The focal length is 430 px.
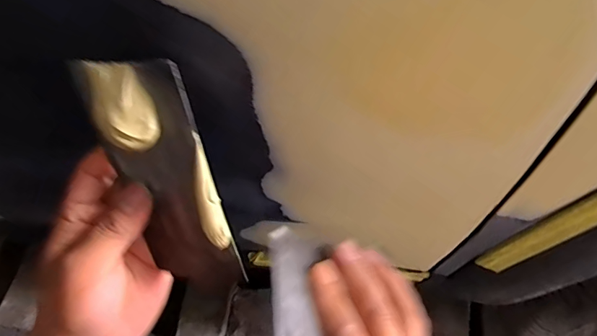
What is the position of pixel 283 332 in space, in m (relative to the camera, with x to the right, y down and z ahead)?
(-0.009, 0.092, 0.241)

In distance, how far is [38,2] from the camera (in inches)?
17.74

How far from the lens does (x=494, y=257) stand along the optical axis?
45.7cm

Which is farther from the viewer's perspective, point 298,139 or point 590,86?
point 298,139

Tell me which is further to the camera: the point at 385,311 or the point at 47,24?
the point at 47,24

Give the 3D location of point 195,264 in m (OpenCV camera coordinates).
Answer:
(-0.062, 0.059, 0.259)

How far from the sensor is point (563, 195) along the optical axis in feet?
1.166

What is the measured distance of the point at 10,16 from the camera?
0.433 m

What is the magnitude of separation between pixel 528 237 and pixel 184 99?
34.8 cm

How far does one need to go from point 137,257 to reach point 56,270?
0.048 meters

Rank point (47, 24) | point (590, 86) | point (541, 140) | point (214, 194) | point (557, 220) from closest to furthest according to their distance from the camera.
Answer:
point (214, 194), point (590, 86), point (541, 140), point (557, 220), point (47, 24)

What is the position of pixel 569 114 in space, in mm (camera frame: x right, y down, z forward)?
(169, -33, 279)

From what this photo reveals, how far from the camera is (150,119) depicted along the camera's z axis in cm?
21.7

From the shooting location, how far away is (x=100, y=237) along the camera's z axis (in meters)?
0.238

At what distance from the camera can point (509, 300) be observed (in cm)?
53.4

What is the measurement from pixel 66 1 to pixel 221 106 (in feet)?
1.004

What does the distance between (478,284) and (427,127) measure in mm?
310

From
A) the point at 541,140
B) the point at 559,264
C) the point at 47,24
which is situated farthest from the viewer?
the point at 47,24

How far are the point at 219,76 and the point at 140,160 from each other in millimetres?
84

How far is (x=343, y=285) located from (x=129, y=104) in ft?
0.546

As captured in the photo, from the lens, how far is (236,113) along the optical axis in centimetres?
32.3

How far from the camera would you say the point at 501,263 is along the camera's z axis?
17.98 inches
